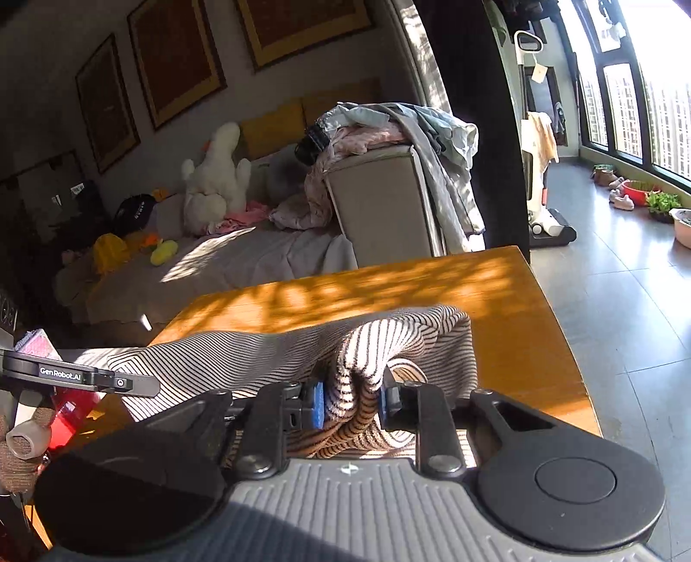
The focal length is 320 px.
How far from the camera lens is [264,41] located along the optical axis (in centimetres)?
129.4

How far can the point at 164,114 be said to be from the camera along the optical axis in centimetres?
164.5

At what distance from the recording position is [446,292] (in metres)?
0.371

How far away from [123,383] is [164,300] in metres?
1.202

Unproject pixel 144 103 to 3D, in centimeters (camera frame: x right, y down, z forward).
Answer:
(-144.2, -133.0, 162.4)

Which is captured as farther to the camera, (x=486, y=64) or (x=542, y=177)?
(x=542, y=177)

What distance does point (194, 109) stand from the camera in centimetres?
158.9

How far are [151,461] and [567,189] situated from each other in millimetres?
2821

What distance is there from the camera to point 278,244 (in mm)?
1002

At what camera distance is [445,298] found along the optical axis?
36.2 cm

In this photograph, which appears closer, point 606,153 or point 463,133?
point 463,133

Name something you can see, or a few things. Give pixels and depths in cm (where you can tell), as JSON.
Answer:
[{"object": "white plush toy", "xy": [216, 173], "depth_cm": 143.8}, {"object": "red bottle", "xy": [69, 415]}, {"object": "grey sofa", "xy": [242, 259], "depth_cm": 102.8}]

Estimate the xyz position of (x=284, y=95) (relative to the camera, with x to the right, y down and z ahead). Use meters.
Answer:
(-0.343, -1.039, 1.445)

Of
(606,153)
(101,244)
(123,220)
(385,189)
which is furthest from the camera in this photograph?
(606,153)

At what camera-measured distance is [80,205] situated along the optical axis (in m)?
2.087

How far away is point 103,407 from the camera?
33.8 centimetres

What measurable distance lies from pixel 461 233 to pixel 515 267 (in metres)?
0.616

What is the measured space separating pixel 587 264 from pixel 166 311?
1.894 meters
